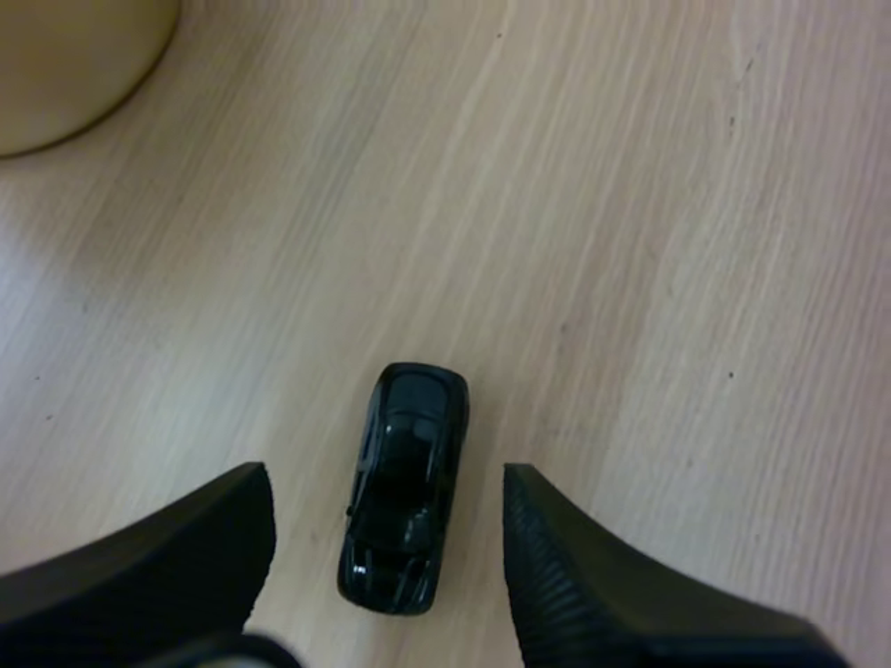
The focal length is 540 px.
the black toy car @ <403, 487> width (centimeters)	2.7
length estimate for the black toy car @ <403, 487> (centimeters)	6.5
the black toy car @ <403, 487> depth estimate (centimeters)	14.1
